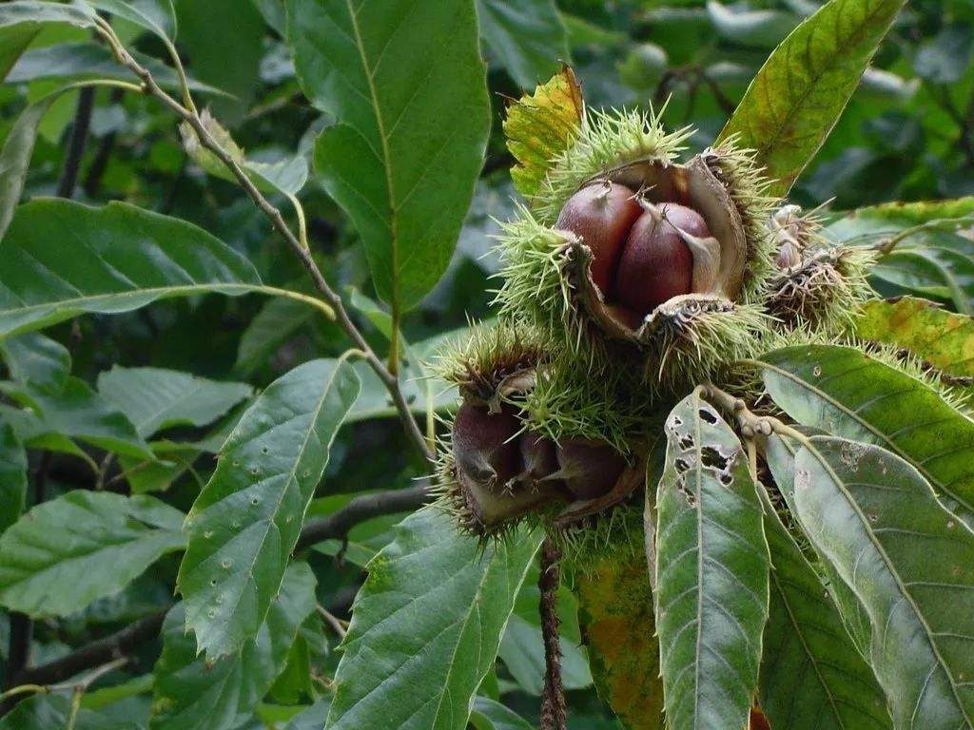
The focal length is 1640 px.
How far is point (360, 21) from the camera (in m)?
0.459
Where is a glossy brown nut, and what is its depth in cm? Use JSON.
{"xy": [601, 225], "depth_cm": 38.3}
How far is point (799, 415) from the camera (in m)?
0.370
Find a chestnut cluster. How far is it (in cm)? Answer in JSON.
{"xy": [525, 463], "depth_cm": 39.1}
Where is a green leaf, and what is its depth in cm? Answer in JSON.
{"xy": [261, 503], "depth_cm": 43.0}
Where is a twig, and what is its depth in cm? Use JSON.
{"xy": [282, 227], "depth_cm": 46.5}
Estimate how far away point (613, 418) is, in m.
0.382
